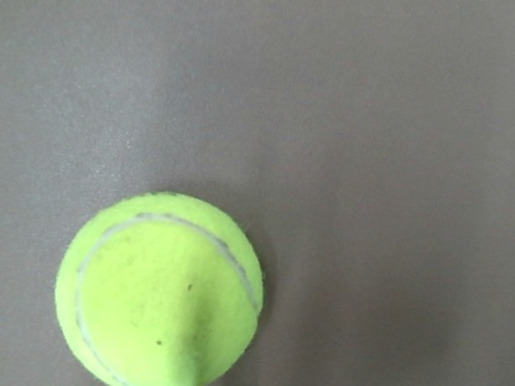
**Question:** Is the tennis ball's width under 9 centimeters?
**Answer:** Yes.

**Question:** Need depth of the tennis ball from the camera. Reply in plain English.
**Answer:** Depth: 13.0 centimeters.

